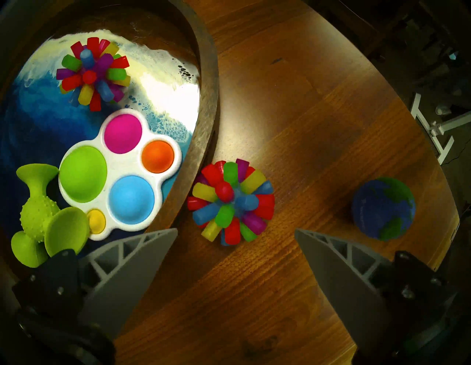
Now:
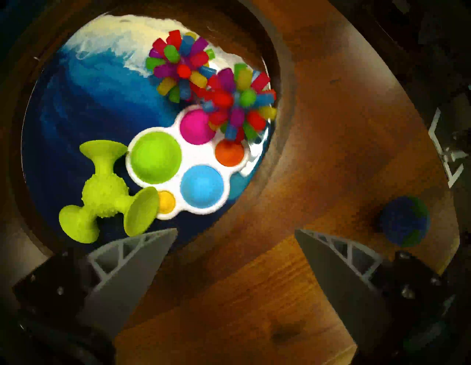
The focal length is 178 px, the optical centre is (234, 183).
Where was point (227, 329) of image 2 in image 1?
[191, 350]
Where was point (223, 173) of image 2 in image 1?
[151, 181]
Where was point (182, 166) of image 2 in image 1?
[108, 180]
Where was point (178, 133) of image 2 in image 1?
[102, 143]
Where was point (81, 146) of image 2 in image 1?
[17, 171]
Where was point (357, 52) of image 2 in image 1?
[305, 24]
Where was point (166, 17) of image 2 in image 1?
[97, 28]
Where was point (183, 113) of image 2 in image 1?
[107, 121]
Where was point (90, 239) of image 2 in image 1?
[36, 263]
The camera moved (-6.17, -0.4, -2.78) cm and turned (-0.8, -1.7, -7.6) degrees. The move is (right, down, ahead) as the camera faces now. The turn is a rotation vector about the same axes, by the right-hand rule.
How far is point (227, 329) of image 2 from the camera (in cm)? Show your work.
In image 1: (191, 350)
Lens distortion: too large to triangulate
Estimated depth ≈ 20.9 cm
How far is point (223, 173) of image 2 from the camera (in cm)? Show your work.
In image 1: (151, 181)
Lens distortion: small
Without the rotation = (151, 181) rotated by (0.8, 1.7, 7.6) degrees = (158, 168)
Shift in x = 158 - 223 = -65 px
Pixels from centre = 158 - 234 = -76 px
Depth = (focal length × move right - pixels from centre × move ahead) / shift = (178 × (-6.17) - (-76) × (-2.78)) / (-65) = (-1098.26 - 211.28) / (-65) = -1309.54 / (-65) = 20.1 cm
